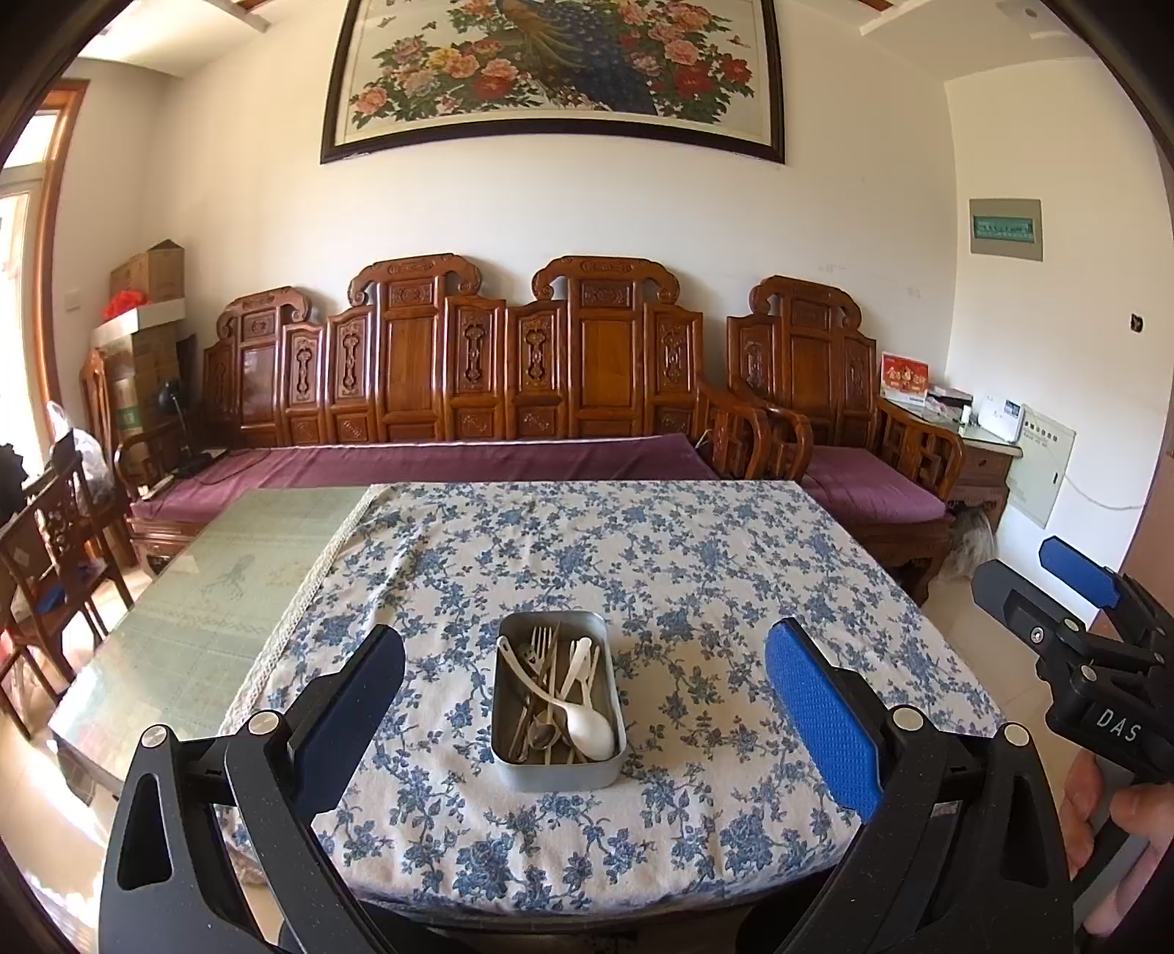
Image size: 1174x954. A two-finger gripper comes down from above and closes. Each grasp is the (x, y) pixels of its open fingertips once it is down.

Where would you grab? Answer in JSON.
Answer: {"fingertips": [[563, 757], [599, 804]]}

